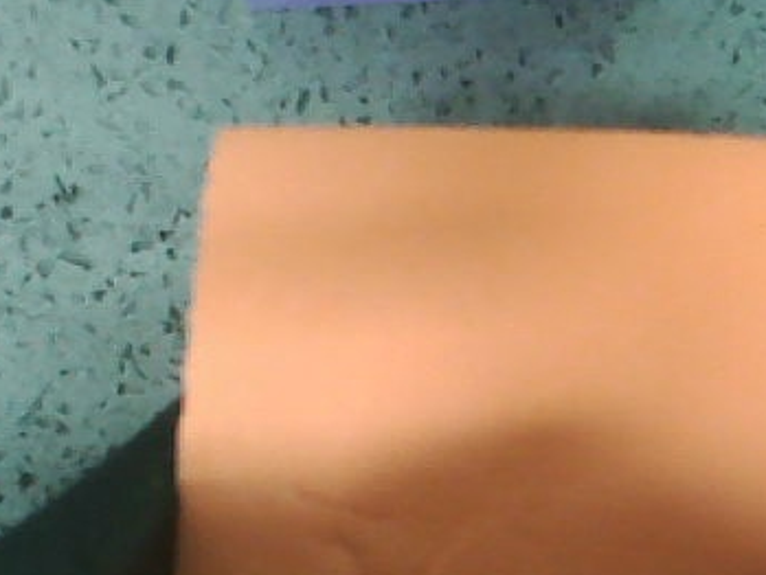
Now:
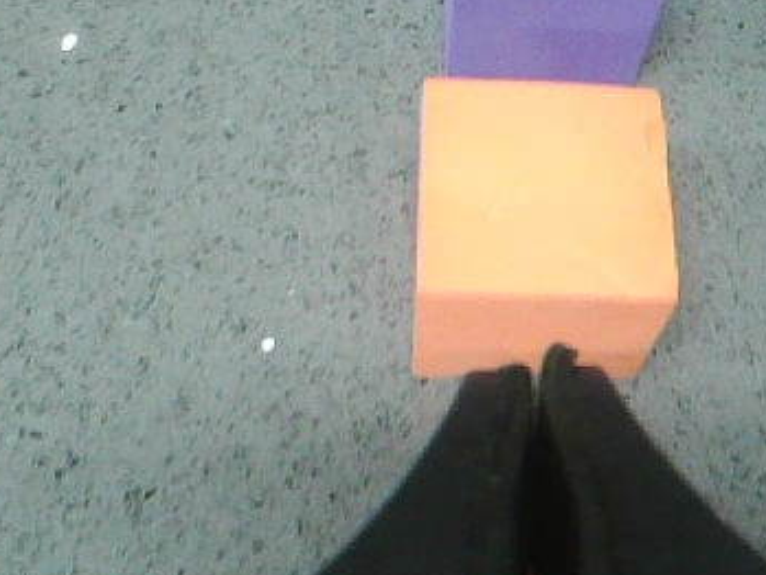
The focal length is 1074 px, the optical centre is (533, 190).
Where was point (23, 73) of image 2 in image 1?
out of view
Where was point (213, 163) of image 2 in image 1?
out of view
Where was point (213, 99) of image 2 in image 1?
out of view
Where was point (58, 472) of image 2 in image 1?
out of view
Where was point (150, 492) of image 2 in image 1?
out of view
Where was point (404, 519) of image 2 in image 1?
on the gripper
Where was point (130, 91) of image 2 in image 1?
out of view
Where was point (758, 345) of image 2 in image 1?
out of view
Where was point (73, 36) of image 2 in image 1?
out of view
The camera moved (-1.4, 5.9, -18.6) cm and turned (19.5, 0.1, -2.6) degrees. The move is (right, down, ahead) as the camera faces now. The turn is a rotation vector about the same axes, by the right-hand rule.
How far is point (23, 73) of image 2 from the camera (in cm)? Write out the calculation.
In image 1: out of view, so can't triangulate
Depth ≈ 32.9 cm
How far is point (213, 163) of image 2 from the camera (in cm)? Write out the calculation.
In image 1: out of view, so can't triangulate
Depth ≈ 32.2 cm
